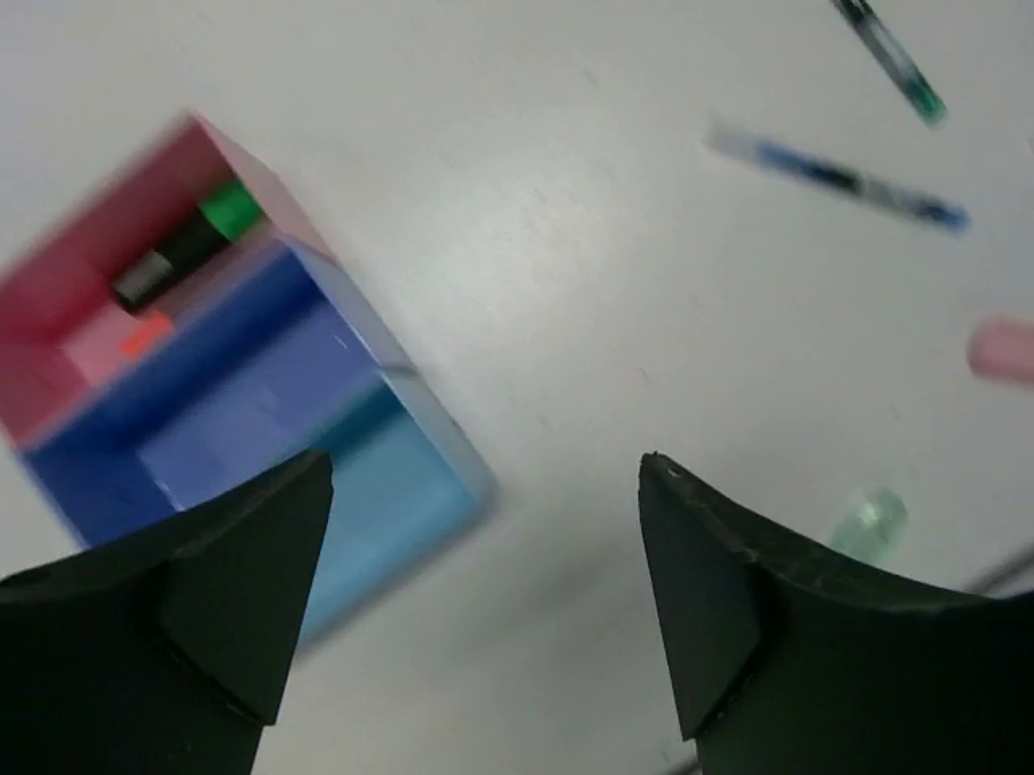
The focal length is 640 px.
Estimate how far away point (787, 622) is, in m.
0.07
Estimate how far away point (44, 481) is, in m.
0.29
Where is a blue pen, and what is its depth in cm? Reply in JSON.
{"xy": [737, 144], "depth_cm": 34.0}
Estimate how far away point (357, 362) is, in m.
0.35
